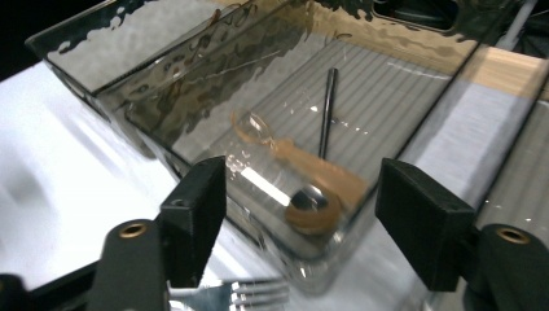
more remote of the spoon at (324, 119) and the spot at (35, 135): The spot at (35, 135)
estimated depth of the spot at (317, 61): 30.7 centimeters
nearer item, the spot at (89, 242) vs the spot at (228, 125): The spot at (89, 242)
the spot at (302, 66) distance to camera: 30.6 centimeters
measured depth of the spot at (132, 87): 20.6 centimeters
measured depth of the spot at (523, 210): 18.2 centimeters
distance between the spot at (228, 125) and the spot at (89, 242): 14.7 centimeters
